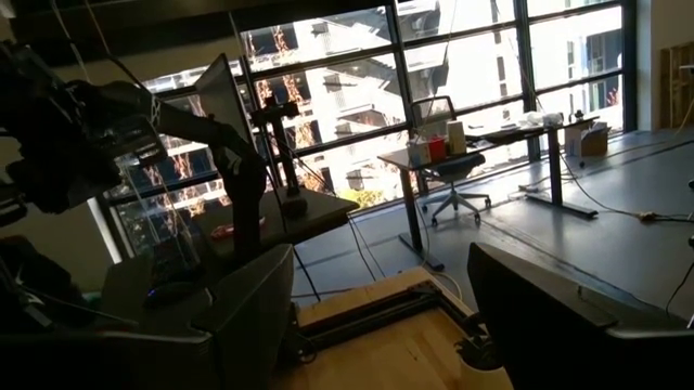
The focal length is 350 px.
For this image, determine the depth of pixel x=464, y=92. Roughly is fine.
about 390cm

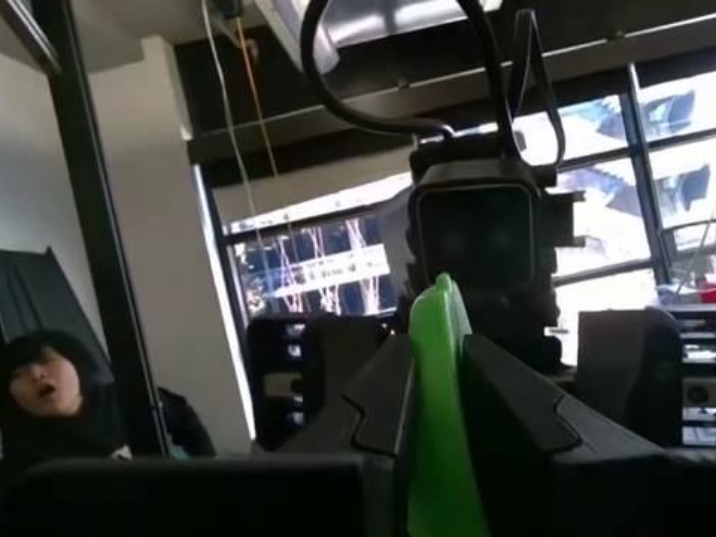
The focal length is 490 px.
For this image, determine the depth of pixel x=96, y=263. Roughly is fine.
about 61cm

